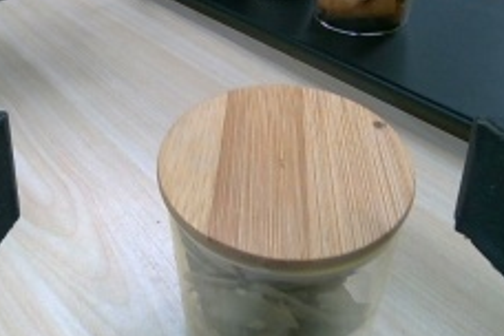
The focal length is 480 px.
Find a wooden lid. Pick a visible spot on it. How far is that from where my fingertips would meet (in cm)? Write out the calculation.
Where the fingertips would meet: at (227, 125), depth ≈ 11.2 cm
Wooden lid: at (286, 173), depth ≈ 13.3 cm
Forward = object depth - fingertip depth = 13.3 - 11.2 = 2.1 cm
Right of the fingertips ≈ 1.8 cm
Down from the fingertips ≈ 1.4 cm
Distance = sqrt(forward^2 + right^2 + down^2) = sqrt(2.1^2 + 1.8^2 + 1.4^2) = 3.1 cm
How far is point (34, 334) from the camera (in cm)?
20.2
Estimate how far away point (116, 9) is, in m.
0.453
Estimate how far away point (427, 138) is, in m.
0.280
